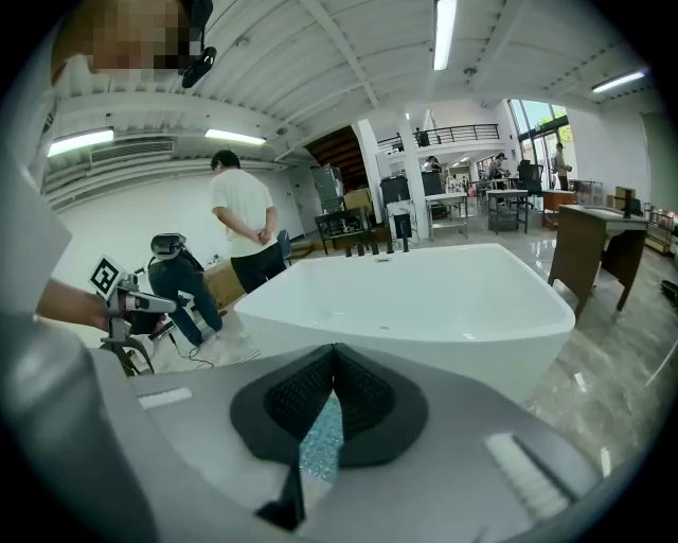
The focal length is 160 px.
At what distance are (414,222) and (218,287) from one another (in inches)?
153.15

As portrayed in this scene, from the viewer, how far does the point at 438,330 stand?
103.5cm

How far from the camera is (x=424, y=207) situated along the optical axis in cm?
300.9

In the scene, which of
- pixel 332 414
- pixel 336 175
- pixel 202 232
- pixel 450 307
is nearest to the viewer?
pixel 332 414

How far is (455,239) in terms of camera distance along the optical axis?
2.81 metres

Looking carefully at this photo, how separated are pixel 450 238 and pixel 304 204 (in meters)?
4.86

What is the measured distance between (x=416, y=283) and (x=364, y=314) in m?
0.51

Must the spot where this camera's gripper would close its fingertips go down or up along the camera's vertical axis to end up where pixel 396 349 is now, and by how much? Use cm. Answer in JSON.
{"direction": "down", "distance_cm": 20.7}

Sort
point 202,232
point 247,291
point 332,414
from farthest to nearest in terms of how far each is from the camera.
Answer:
point 202,232 > point 247,291 > point 332,414

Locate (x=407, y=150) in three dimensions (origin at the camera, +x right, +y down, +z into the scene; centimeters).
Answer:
(145.7, -248.4, 273.3)

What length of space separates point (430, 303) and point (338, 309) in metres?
0.79

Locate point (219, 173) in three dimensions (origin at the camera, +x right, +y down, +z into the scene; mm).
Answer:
(-1050, -862, 1123)

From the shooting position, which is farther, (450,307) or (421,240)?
(421,240)

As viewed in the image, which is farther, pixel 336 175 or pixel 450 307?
pixel 336 175

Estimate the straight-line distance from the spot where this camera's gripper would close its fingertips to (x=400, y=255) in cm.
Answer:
113.1

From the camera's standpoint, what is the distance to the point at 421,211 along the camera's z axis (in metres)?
3.06

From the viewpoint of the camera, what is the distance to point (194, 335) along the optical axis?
1.63 metres

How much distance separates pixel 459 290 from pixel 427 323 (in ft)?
1.14

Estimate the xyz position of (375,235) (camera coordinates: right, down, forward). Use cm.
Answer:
(93.6, -82.1, 381.5)

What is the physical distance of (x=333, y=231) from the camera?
421.5 cm

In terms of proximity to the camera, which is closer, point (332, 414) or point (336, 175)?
point (332, 414)

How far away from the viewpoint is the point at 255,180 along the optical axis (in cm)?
128.7

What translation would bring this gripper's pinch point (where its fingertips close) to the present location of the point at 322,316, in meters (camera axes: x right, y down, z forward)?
(-0.132, 0.395, 1.387)

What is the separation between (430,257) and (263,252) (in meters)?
1.32

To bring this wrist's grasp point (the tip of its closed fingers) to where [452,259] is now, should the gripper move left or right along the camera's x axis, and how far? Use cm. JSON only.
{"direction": "right", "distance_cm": 77.9}

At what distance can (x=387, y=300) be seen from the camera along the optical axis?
120.9 centimetres

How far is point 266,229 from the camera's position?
51.80 inches
